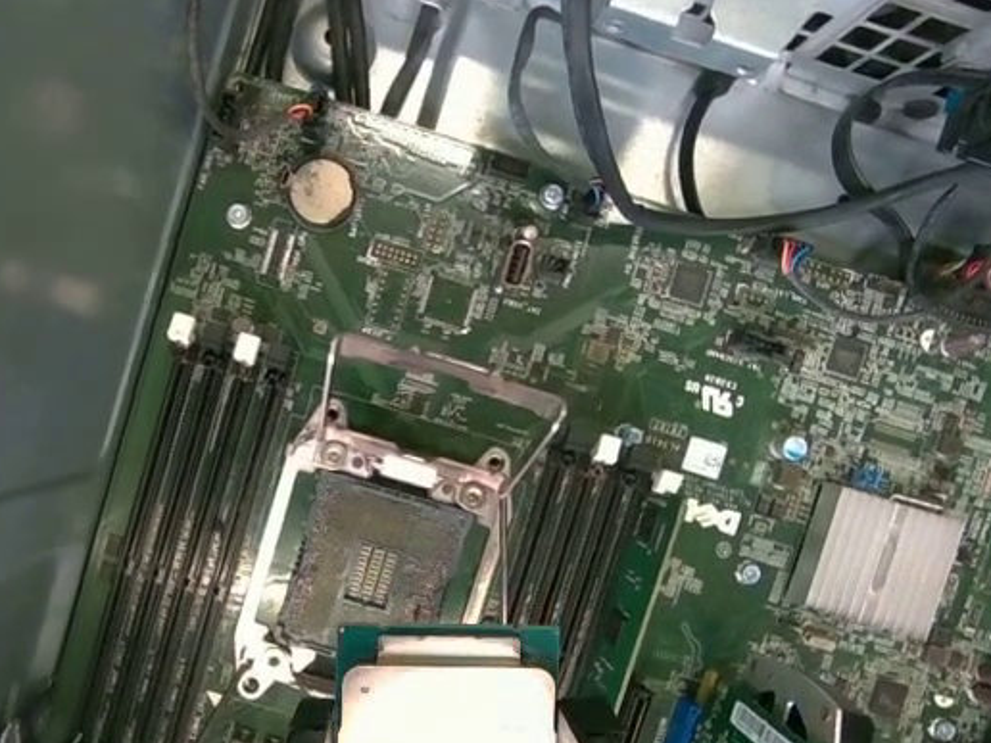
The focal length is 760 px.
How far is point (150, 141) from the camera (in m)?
0.208
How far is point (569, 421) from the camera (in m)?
0.254
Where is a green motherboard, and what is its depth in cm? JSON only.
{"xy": [398, 283], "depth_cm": 25.0}
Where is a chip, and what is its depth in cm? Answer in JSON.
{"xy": [847, 358], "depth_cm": 25.4}
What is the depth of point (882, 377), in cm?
25.5
